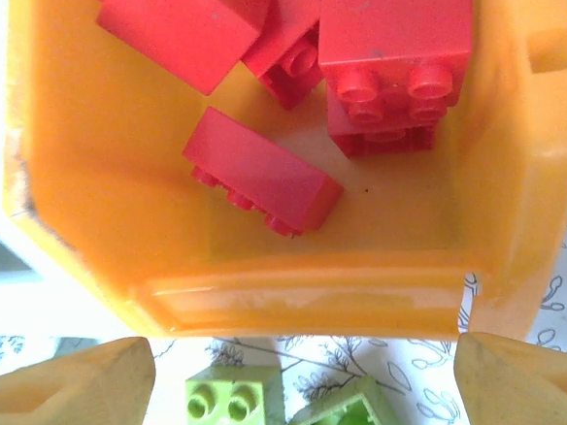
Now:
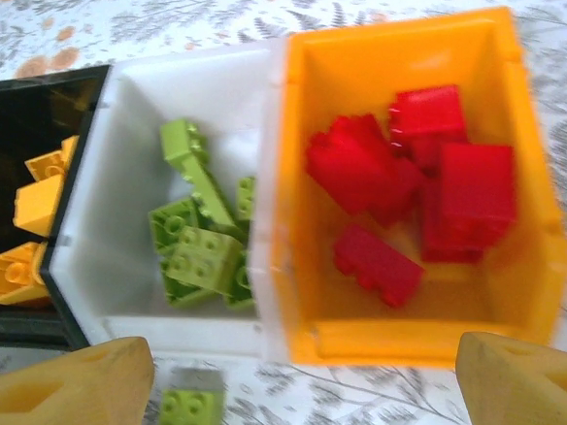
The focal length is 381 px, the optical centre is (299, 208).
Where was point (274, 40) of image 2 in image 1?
out of view
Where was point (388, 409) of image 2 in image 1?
[309, 379]
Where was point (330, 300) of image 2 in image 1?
[215, 230]
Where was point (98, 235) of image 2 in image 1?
out of view
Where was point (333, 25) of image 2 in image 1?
out of view
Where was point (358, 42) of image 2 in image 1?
out of view
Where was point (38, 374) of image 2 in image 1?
on the gripper
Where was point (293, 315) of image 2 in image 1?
[95, 281]
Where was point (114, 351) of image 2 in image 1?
on the gripper
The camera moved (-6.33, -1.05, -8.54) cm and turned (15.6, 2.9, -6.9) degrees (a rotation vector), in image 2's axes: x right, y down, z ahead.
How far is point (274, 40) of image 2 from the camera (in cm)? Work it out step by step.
Same point in image 1: out of view, so can't triangulate
Depth by eye ≈ 22.4 cm
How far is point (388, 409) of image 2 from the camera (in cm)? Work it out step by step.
Same point in image 1: (309, 379)
Lens distortion: small
With the camera's turn undone = (309, 379) rotated by (-15.6, -2.9, 6.9) degrees = (258, 524)
Parallax in x = 258 − 388 = -130 px
Pixels from centre = 258 − 299 = -41 px
Depth = (focal length × move right − pixels from centre × move ahead) / parallax = (381 × (-6.33) − (-41) × (-8.54)) / (-130) = (-2411.73 − 350.14) / (-130) = -2761.87 / (-130) = 21.2 cm
